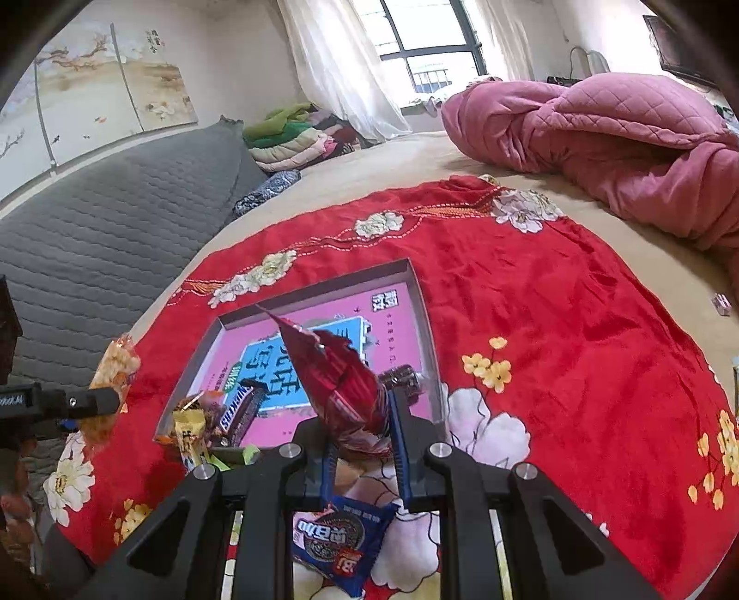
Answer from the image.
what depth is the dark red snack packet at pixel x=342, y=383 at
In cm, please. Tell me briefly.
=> Around 7.8 centimetres.
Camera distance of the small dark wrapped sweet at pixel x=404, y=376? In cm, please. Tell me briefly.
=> It's about 21.0 centimetres away.
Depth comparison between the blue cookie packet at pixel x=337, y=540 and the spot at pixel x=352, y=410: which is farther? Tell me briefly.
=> The blue cookie packet at pixel x=337, y=540 is the more distant one.
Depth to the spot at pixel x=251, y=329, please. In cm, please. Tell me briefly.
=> Close to 38.6 centimetres.
